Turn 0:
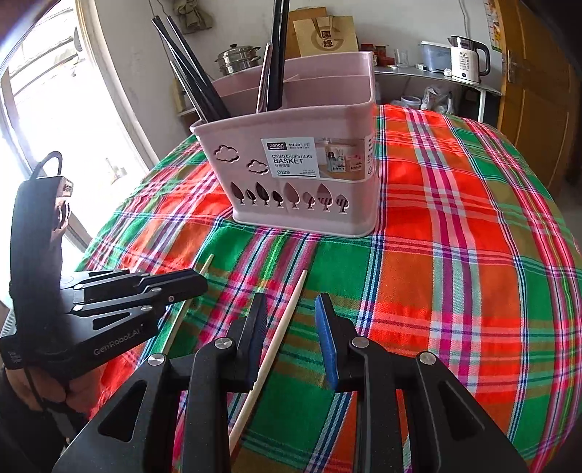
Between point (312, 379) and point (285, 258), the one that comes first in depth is point (312, 379).
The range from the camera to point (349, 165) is 13.8 centimetres.
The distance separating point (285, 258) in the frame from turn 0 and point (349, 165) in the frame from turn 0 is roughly 8.8 centimetres.
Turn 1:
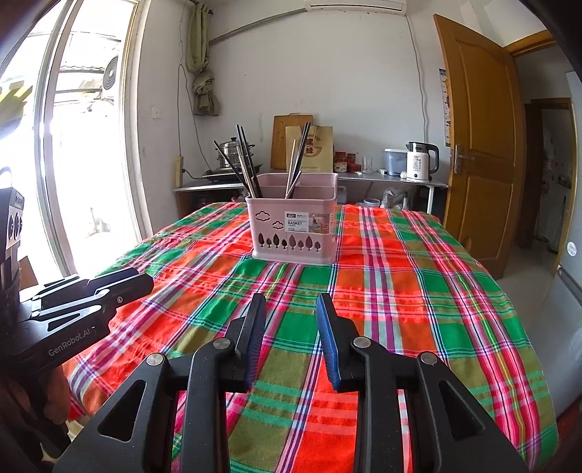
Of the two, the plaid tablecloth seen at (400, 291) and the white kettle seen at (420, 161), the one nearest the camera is the plaid tablecloth.
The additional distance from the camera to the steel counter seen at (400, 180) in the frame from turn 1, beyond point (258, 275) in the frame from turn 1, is 80.8 centimetres.
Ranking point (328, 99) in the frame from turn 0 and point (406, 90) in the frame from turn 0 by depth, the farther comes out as point (406, 90) in the frame from turn 0.
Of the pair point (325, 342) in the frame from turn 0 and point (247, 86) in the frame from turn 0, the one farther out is point (247, 86) in the frame from turn 0.
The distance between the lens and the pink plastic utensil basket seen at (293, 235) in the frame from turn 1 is 36.4 centimetres.
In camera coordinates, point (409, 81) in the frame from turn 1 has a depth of 119.0 centimetres.
